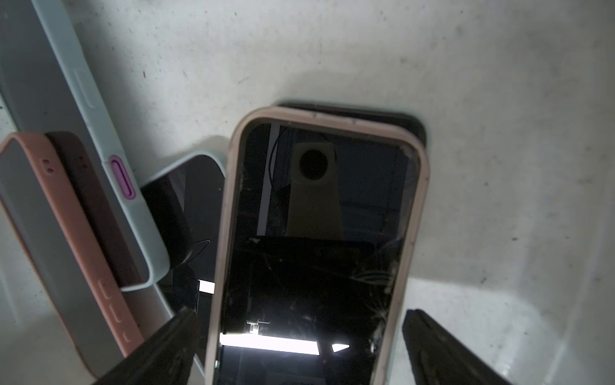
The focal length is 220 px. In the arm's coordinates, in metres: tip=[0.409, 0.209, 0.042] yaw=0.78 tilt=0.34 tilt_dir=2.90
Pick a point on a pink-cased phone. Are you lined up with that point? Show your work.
Pink-cased phone: pixel (97, 277)
Going straight down, the gripper lands at: (302, 314)
Gap right in the picture ≈ -0.112 m
Gap up in the picture ≈ 0.004 m
Picture right, in the arm's axes = (cos(yaw), sin(yaw)) = (cos(0.78), sin(0.78)) = (0.711, 0.703)
Picture up, in the arm's axes = (-sin(yaw), cos(yaw)) = (-0.703, 0.711)
Move = gap right × picture right + gap up × picture up = -0.112 × (0.711, 0.703) + 0.004 × (-0.703, 0.711) = (-0.082, -0.076) m
New position = tip + move = (0.409, 0.209) + (-0.082, -0.076) = (0.327, 0.133) m
Length of the move = √((-0.082)² + (-0.076)²) = 0.112 m
Lined up (within 0.02 m)? 0.112 ≥ 0.02, so no
